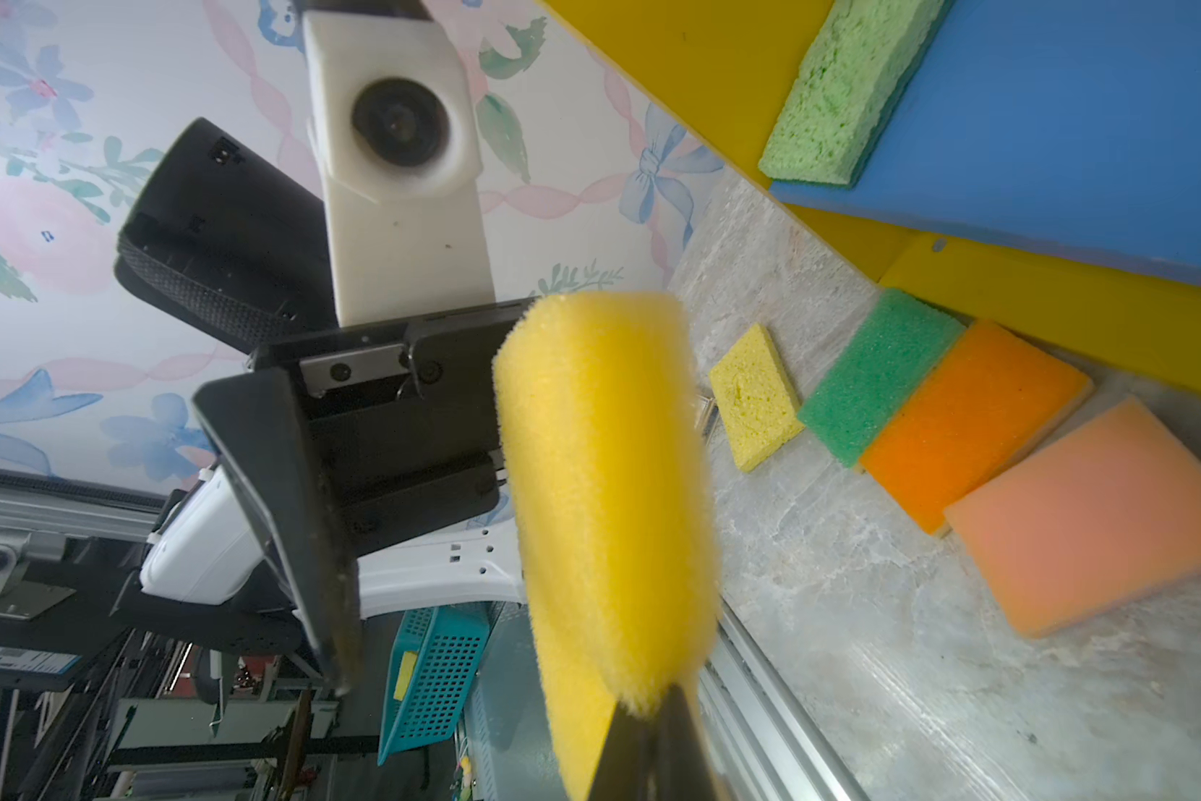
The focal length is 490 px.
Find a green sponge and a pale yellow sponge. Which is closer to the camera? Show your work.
Green sponge: at (907, 336), depth ≈ 34.3 cm
Pale yellow sponge: at (753, 390), depth ≈ 46.2 cm
Depths: 34.3 < 46.2
Closer to the camera: green sponge
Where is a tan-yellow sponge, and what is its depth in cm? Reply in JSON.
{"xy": [594, 359], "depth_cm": 8.3}
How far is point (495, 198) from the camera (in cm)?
58.5
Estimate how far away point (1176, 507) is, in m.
0.211
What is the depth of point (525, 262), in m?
0.631
